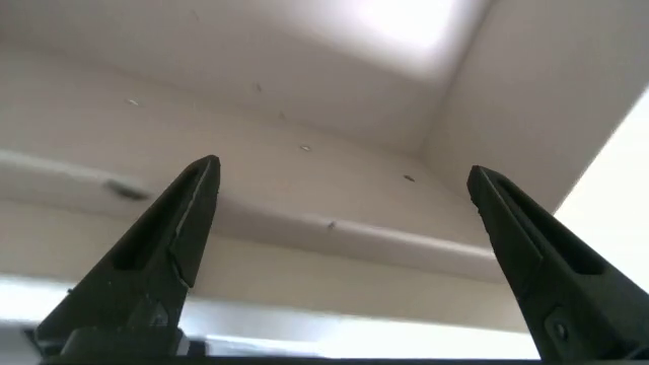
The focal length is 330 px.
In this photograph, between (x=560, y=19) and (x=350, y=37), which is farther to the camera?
(x=350, y=37)

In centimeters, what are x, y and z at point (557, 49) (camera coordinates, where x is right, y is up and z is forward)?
(12.8, 7.2, 17.8)

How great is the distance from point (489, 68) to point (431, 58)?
0.151 feet

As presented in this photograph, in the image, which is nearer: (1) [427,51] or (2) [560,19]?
(2) [560,19]

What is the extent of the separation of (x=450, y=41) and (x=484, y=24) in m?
0.024

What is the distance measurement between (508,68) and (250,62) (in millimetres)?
172

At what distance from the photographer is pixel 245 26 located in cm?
22.5

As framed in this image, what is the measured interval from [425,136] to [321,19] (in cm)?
12.7

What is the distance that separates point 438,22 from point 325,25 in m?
0.084

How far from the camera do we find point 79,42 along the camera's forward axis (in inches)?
8.42

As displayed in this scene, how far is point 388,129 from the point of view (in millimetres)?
278

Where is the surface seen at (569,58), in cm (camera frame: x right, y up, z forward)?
(12.9, 6.4, 17.0)

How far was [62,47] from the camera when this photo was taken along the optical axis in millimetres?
213

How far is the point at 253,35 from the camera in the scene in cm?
22.9

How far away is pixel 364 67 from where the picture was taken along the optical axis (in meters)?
0.251

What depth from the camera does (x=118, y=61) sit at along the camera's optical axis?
222mm

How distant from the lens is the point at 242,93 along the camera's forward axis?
24.6 centimetres

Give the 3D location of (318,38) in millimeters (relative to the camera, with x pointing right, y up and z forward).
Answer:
(-2, 103, 236)

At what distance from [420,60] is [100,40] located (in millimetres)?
224

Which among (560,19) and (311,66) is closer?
(560,19)

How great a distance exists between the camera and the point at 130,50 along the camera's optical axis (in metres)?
0.221
